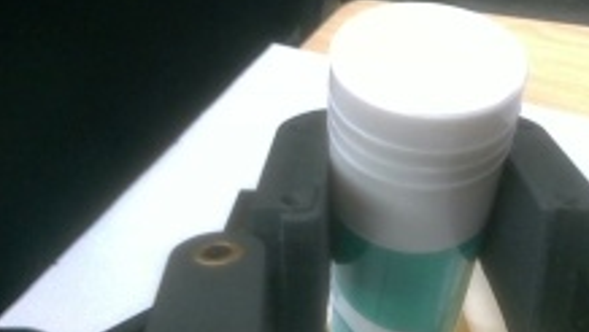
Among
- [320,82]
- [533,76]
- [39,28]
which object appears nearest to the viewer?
[533,76]

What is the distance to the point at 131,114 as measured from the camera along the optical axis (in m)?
1.107

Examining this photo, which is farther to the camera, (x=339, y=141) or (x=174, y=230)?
(x=174, y=230)

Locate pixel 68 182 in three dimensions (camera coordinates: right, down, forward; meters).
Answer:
(-0.382, 0.025, 1.052)

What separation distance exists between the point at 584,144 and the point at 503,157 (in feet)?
0.872

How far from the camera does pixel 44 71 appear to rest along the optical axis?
1.004m

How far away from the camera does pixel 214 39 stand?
1.200 metres

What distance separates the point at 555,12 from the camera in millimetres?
1399

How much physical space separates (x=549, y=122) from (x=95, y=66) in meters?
0.889

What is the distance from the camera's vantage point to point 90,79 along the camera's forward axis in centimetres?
105.1

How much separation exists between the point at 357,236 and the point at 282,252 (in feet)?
0.056

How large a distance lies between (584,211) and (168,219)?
0.381 metres

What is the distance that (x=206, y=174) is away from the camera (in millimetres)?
444

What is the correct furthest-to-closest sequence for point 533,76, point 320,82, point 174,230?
point 320,82 > point 174,230 > point 533,76

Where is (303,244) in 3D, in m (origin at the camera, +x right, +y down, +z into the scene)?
(0.001, 0.010, 0.074)

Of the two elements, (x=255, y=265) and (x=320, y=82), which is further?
(x=320, y=82)

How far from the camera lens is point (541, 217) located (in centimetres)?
7.1

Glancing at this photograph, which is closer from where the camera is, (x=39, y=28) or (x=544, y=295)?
(x=544, y=295)

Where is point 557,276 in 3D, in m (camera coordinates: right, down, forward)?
(0.033, 0.014, 0.073)

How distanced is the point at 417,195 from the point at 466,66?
0.061ft

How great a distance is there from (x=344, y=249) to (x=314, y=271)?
0.018 meters

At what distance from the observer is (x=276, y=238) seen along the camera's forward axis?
75mm

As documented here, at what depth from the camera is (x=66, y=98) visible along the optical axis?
3.386ft
